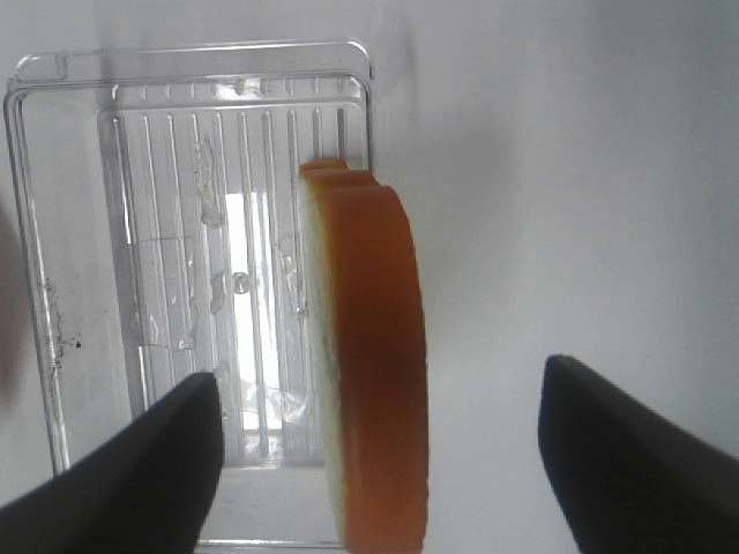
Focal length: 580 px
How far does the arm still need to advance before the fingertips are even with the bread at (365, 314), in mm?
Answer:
About 7mm, forward only.
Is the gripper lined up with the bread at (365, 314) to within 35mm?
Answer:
Yes.
